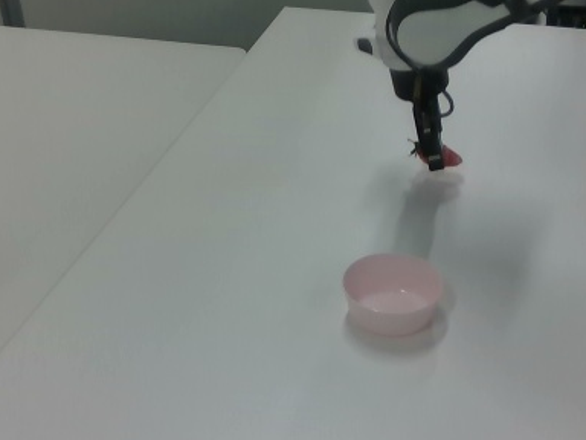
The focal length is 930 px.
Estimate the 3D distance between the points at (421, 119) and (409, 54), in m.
0.197
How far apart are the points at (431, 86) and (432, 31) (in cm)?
19.8
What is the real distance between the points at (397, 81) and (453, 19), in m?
0.224
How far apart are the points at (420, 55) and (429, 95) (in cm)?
17.8
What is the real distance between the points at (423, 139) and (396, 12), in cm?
23.4
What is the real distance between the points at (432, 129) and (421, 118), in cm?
2.9
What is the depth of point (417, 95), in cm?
124.5
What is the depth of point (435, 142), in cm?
126.6
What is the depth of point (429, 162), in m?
1.330
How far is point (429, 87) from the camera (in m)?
1.236
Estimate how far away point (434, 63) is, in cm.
107.7
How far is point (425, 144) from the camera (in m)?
1.269
